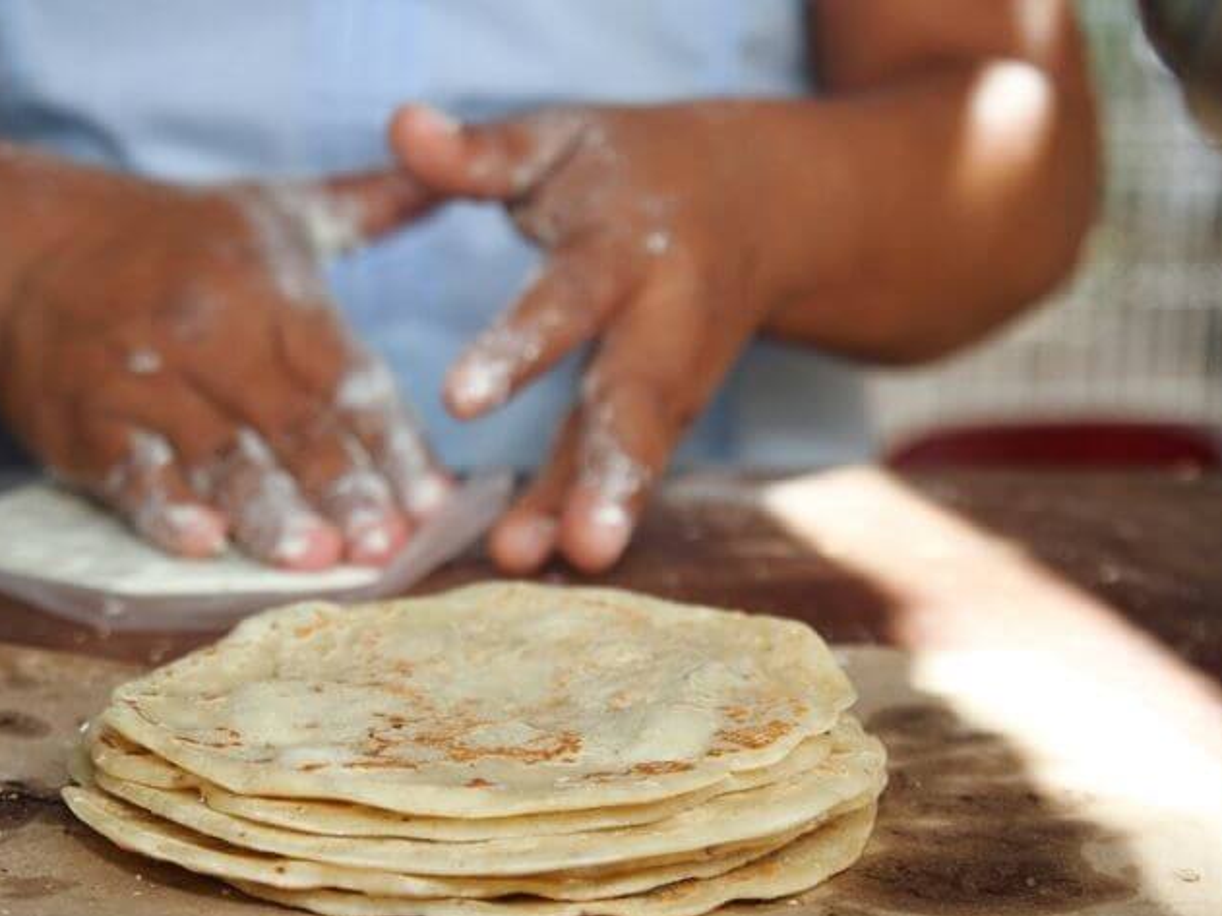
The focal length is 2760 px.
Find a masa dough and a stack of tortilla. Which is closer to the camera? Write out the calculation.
Masa dough: pixel (105, 550), depth ≈ 72.8 cm
Stack of tortilla: pixel (494, 758), depth ≈ 54.3 cm
Compare the depths: 54.3 < 72.8
Closer to the camera: stack of tortilla
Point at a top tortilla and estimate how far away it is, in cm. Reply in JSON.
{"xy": [487, 700], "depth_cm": 57.9}
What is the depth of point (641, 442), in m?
0.722
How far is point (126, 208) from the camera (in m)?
0.764
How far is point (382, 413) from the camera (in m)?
0.738
